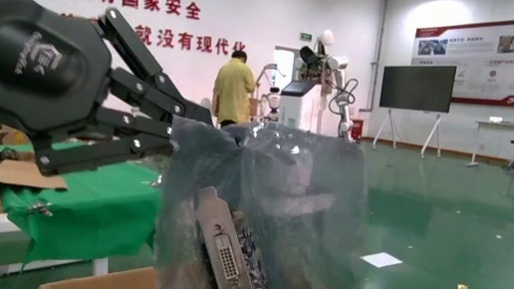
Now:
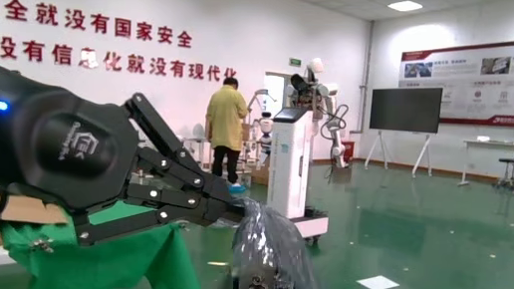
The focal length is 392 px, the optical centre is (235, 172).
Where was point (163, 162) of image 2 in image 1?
[139, 86]
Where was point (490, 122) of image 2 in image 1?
[504, 102]
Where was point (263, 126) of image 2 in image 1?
[271, 101]
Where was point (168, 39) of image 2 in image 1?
[176, 10]
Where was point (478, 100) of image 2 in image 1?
[493, 79]
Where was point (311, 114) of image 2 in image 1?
[319, 87]
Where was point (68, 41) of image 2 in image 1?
[74, 10]
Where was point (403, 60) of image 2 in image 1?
[418, 36]
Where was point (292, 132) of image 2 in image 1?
[299, 105]
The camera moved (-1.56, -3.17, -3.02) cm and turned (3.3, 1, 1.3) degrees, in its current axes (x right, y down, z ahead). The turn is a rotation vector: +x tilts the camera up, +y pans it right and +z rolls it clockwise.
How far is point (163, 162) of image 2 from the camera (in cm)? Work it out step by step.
Same point in image 1: (139, 86)
Lens distortion: small
With the camera's turn undone = (139, 86) rotated by (-3.3, -1, -1.3) degrees = (131, 111)
Disparity in y = 111 - 162 = -51 px
Pixels from centre = 111 - 172 = -61 px
Depth = (focal length * move down - pixels from centre * move ahead) / disparity = (392 * (-3.17) - (-61) * (-3.02)) / (-51) = (-1242.64 - 184.22) / (-51) = -1426.86 / (-51) = 28.0 cm
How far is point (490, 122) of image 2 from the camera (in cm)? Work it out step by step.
Same point in image 1: (504, 102)
Lens distortion: small
With the camera's turn undone = (504, 102) rotated by (-3.3, -1, -1.3) degrees = (490, 120)
Disparity in y = 120 - 122 = -2 px, too small to triangulate
Estimated depth: about 678.1 cm
